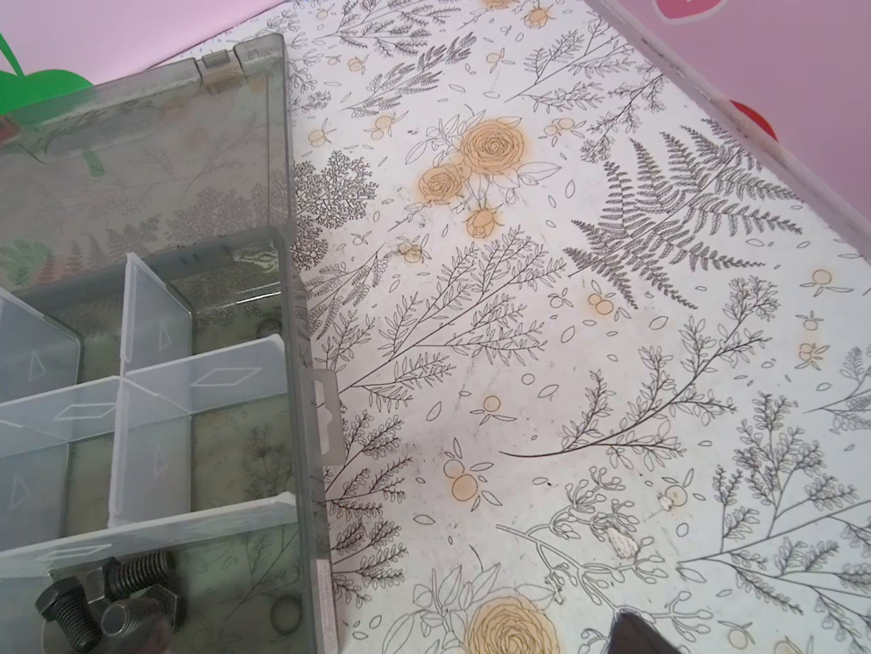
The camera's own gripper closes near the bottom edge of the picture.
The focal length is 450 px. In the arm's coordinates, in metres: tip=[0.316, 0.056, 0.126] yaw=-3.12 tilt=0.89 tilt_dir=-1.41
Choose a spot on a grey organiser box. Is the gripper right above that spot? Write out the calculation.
Grey organiser box: at (44, 402)
Where the gripper would land: (435, 624)
Offset right in the image ≈ -0.175 m
Offset up in the image ≈ 0.085 m
Image right, in the arm's axes = (cos(yaw), sin(yaw)) = (cos(-3.12), sin(-3.12)) = (-1.000, -0.022)
Image up, in the arm's axes = (-sin(yaw), cos(yaw)) = (0.022, -1.000)
Move = offset right × image right + offset up × image up = -0.175 × (-1.000, -0.022) + 0.085 × (0.022, -1.000) = (0.177, -0.081) m
Target = tip + move = (0.316, 0.056) + (0.177, -0.081) = (0.493, -0.025) m
Length of the move = √(0.177² + (-0.081)²) = 0.195 m
Lined up (within 0.02 m)? 0.195 ≥ 0.02, so no
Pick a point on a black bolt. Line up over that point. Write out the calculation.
Black bolt: at (62, 601)
Where the gripper would land: (435, 624)
Offset right in the image ≈ -0.172 m
Offset up in the image ≈ 0.006 m
Image right, in the arm's axes = (cos(yaw), sin(yaw)) = (cos(-3.12), sin(-3.12)) = (-1.000, -0.022)
Image up, in the arm's axes = (-sin(yaw), cos(yaw)) = (0.022, -1.000)
Move = offset right × image right + offset up × image up = -0.172 × (-1.000, -0.022) + 0.006 × (0.022, -1.000) = (0.172, -0.002) m
Target = tip + move = (0.316, 0.056) + (0.172, -0.002) = (0.488, 0.054) m
Length of the move = √(0.172² + (-0.002)²) = 0.172 m
Lined up already (within 0.02 m)? 0.172 ≥ 0.02, so no
